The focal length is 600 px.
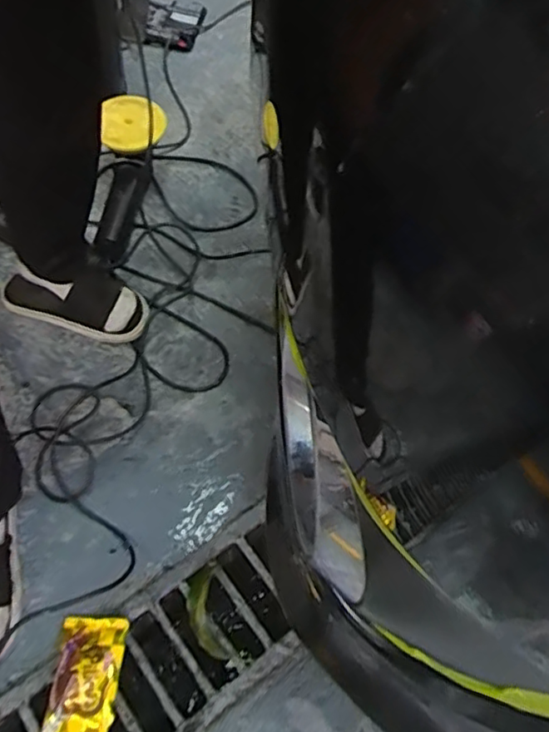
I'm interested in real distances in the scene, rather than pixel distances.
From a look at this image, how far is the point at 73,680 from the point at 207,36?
143.1 centimetres

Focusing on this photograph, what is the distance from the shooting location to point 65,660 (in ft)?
2.845

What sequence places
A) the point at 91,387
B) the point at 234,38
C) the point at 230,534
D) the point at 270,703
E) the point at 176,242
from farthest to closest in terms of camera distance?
the point at 234,38 > the point at 176,242 > the point at 91,387 > the point at 230,534 > the point at 270,703

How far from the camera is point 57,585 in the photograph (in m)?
0.923

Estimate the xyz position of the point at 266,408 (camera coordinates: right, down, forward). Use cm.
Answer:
(-1.5, 8.0, 114.0)

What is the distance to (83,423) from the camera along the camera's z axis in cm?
101.4

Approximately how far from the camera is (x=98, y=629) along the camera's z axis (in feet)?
2.881

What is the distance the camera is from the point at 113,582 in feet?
2.935

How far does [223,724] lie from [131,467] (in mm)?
392

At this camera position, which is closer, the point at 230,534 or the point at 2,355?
the point at 230,534

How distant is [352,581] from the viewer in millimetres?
332

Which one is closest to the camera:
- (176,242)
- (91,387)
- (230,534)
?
(230,534)

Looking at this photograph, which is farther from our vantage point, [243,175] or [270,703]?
[243,175]

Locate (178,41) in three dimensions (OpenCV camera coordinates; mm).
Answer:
(-245, -824, 1479)

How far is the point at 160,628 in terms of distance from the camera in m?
0.892

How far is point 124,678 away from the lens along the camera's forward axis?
854 millimetres

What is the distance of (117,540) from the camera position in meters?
0.952

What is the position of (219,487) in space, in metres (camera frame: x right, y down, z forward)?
(-0.090, 0.196, 0.998)

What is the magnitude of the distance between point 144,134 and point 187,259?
10.02 inches

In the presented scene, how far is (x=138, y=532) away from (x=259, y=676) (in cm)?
27.4

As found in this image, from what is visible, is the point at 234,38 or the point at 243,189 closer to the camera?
the point at 243,189

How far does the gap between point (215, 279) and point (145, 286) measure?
0.455 ft

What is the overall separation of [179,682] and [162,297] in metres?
0.648
